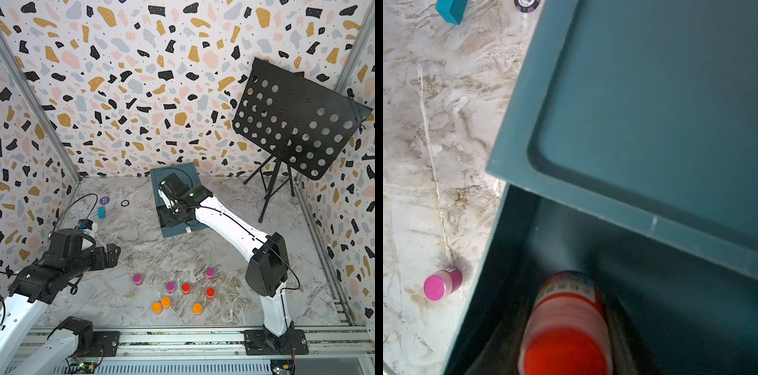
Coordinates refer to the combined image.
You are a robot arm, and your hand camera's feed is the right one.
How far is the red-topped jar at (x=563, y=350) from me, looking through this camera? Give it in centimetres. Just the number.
6.5
